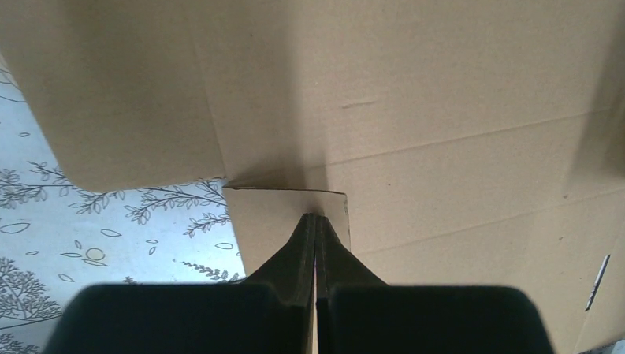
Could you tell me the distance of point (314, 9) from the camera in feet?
0.432

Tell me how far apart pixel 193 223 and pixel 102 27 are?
0.288 feet

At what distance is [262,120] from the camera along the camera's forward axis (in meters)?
0.145

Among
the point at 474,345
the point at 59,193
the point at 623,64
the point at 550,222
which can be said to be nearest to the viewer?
the point at 474,345

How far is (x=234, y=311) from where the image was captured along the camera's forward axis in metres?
0.032

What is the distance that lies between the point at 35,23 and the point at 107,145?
0.149 ft

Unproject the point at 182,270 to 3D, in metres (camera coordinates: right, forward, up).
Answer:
(-0.066, 0.173, -0.047)

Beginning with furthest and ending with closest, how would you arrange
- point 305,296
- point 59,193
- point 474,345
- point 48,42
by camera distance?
point 59,193 → point 48,42 → point 305,296 → point 474,345

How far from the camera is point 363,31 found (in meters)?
0.139

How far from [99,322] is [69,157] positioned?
131 millimetres

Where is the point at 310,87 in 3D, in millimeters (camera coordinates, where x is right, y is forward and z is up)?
(-1, 143, 37)

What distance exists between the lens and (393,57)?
0.146 m

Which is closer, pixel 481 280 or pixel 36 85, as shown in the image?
pixel 36 85

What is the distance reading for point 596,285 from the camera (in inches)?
10.13

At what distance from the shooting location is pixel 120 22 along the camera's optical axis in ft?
0.393

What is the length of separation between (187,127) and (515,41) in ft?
0.499

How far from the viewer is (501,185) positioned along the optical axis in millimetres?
191

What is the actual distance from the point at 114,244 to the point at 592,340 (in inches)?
15.28

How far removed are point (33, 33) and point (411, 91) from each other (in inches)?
5.72

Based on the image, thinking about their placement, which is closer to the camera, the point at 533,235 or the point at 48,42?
the point at 48,42

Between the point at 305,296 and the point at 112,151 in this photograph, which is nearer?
the point at 305,296

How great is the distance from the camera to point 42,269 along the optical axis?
15.8 centimetres

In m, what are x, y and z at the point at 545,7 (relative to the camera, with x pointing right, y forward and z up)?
(0.106, 0.150, 0.077)
